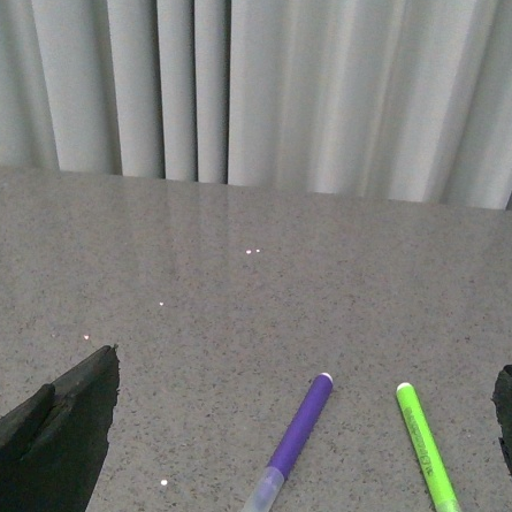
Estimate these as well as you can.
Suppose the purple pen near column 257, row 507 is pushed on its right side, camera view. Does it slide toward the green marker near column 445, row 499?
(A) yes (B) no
B
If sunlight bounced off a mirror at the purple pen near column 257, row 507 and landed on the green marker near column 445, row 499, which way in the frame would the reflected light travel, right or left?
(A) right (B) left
A
